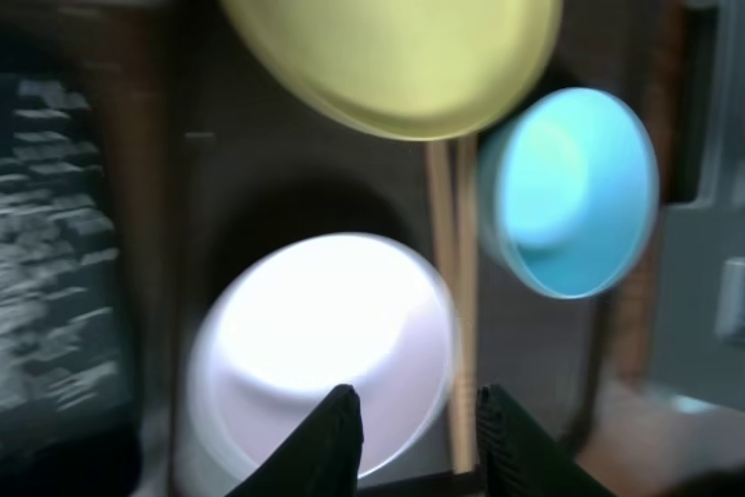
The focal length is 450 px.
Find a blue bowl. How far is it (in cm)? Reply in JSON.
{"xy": [569, 184], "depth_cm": 30.5}
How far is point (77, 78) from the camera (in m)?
0.186
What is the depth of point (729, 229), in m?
0.321
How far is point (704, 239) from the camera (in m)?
0.336
